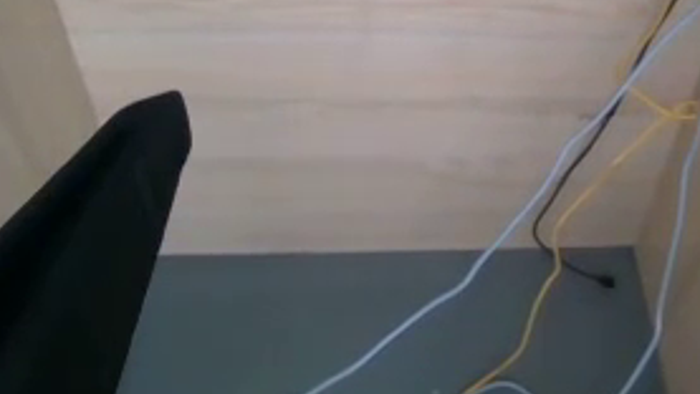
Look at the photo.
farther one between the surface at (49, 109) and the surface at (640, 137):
surface at (640, 137)
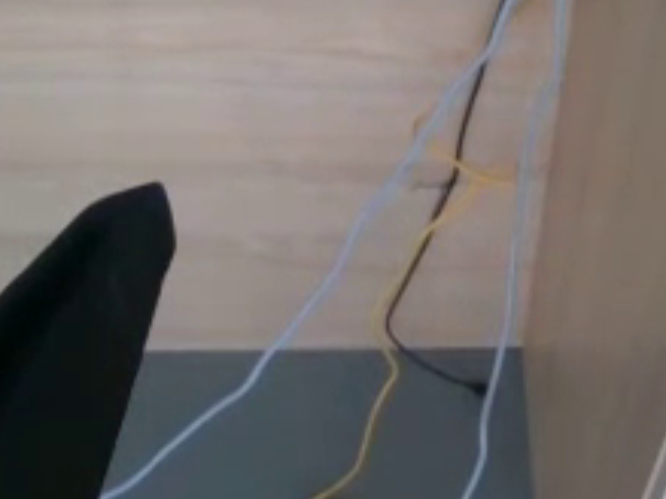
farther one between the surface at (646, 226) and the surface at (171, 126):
surface at (171, 126)
